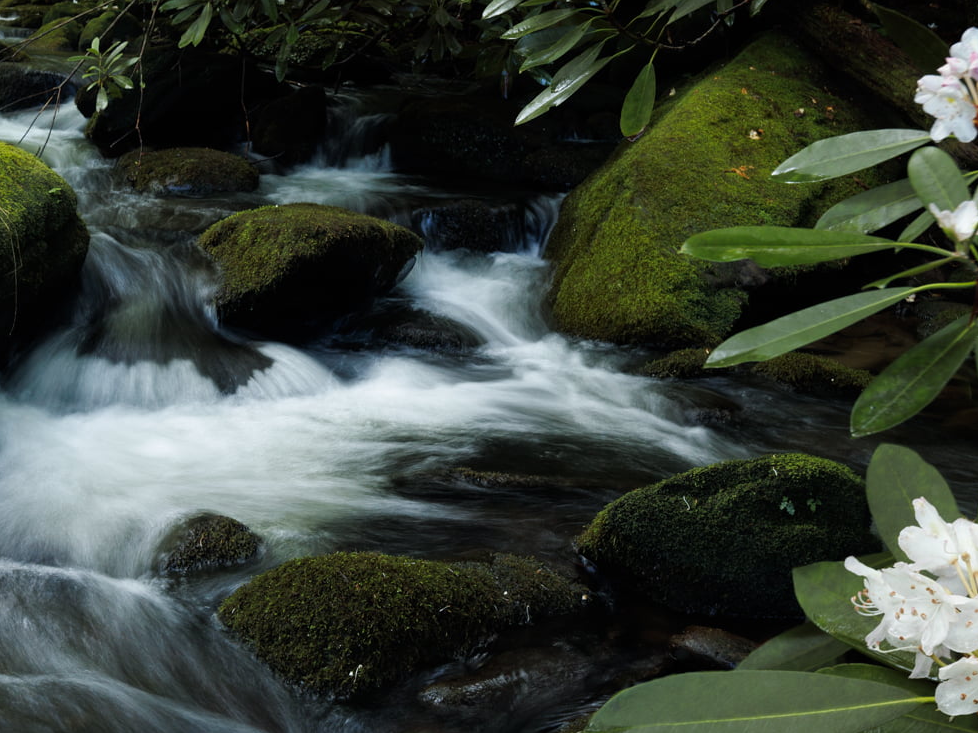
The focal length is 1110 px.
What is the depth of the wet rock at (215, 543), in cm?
332.8
